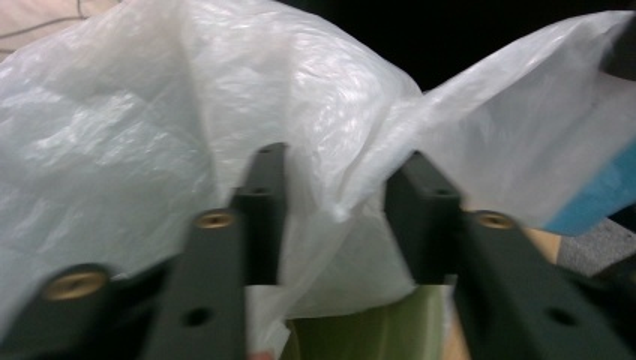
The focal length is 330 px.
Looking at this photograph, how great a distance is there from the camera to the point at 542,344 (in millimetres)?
46

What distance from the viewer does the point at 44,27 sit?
1664 mm

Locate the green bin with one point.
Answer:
(360, 330)

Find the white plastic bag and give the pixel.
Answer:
(330, 158)
